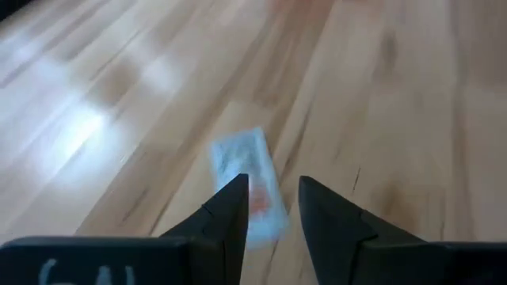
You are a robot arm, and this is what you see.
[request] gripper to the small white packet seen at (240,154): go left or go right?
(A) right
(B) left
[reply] (B)
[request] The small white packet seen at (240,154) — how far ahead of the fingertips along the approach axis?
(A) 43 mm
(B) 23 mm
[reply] (A)
